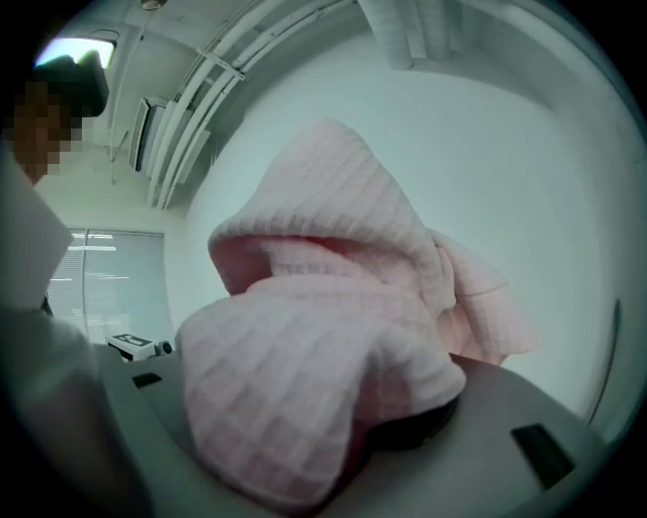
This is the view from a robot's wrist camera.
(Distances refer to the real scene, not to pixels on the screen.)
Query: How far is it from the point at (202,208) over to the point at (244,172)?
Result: about 84.9 centimetres
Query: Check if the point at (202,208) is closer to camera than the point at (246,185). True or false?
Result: false
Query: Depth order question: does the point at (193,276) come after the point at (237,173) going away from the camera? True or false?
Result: true
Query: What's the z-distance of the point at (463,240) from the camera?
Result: about 34.4 centimetres
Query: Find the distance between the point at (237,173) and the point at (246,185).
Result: about 21.3 centimetres
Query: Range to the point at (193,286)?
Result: about 134.1 centimetres
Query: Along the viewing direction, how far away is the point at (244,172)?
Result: about 86.9 centimetres
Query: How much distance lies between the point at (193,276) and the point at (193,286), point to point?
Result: about 11.0 centimetres
